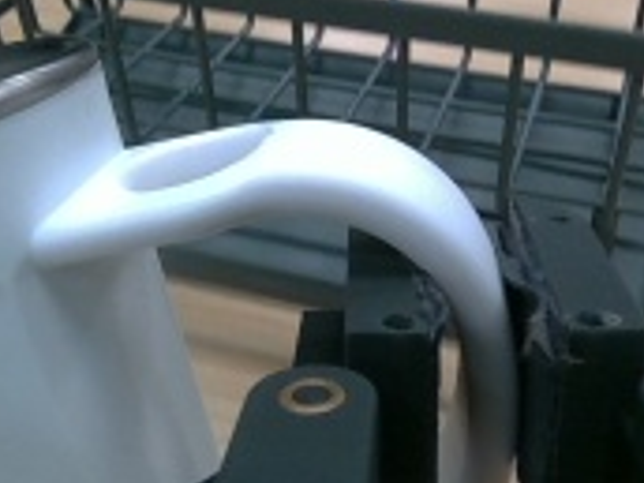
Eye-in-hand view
Pixel 552,398 is how far from the camera? Approximately 7.6 centimetres
Guess how far pixel 95,230 is from the lens. Approximately 8.3 centimetres
camera to pixel 248,286 distance pls Approximately 25.7 centimetres
In the actual world, pixel 316,271 is how far from pixel 256,338? Approximately 2.7 centimetres
Give the depth of pixel 147,91 relative to the camera. Approximately 29.7 centimetres
How much is the distance from pixel 95,230 to pixel 147,91? Approximately 22.4 centimetres
Please report the distance between the lens and pixel 170,252. Approximately 26.1 centimetres
